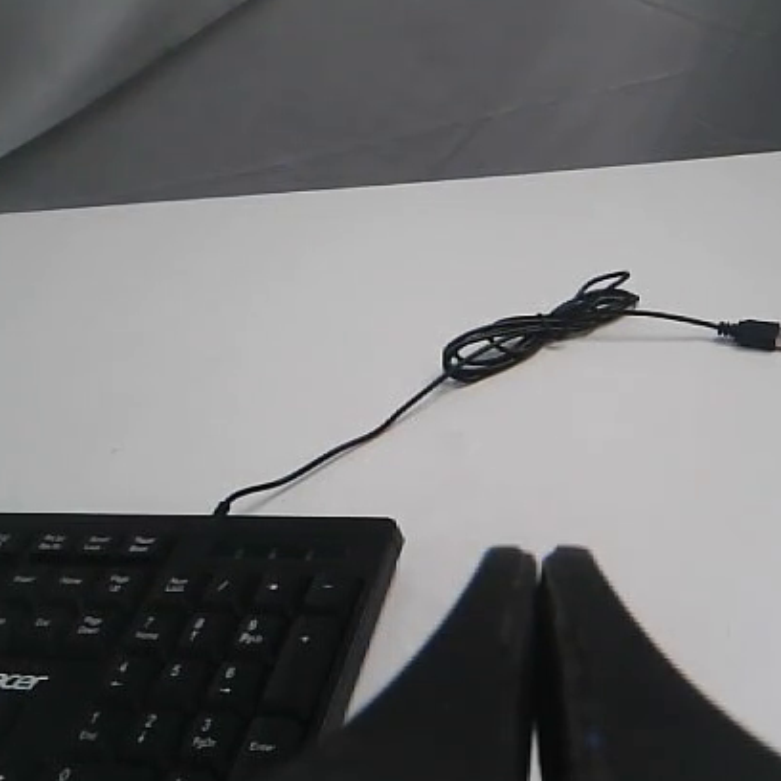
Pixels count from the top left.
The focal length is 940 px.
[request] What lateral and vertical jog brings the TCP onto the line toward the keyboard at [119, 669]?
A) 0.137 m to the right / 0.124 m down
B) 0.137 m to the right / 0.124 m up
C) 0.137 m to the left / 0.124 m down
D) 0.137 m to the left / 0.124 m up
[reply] C)
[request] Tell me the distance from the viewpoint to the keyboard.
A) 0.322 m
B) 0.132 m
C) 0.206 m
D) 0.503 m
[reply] A)
